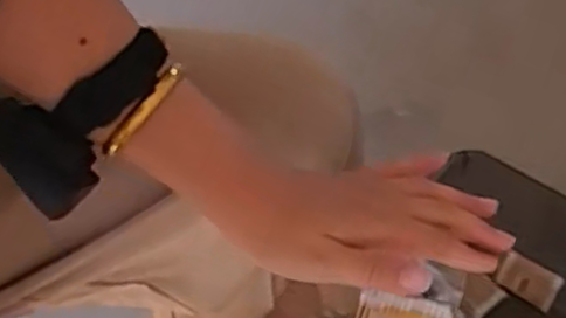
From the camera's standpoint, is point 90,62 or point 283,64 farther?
point 283,64

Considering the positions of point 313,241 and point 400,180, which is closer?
point 313,241

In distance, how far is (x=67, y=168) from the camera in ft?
1.494

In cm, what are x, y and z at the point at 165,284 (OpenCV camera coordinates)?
(-8.3, 9.0, 61.7)

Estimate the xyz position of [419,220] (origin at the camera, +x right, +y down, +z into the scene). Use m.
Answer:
(0.080, 0.036, 0.477)

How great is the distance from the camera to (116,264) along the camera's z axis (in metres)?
0.584

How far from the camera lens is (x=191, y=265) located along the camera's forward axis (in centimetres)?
61.1

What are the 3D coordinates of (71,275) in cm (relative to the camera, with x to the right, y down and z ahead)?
(-13.9, 7.7, 57.5)

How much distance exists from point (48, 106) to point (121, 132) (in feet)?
0.128

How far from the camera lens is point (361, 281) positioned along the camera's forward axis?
17.32 inches

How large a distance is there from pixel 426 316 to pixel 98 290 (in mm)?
242

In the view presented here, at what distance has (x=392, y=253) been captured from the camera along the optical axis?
0.450m

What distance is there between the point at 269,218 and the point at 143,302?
0.231 m

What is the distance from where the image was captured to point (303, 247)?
17.16 inches

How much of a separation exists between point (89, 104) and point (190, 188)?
0.068 metres

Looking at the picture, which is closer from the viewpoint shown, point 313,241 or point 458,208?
point 313,241

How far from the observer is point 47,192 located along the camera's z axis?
0.463 meters

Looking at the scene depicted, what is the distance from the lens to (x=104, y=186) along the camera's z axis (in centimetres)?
54.0

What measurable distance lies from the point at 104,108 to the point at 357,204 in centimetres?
14.6

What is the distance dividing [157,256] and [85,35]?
21.4cm

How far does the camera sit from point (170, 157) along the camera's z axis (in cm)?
44.4

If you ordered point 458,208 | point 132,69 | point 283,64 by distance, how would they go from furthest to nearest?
point 283,64 → point 458,208 → point 132,69

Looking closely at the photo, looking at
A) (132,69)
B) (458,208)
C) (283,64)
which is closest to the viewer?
(132,69)
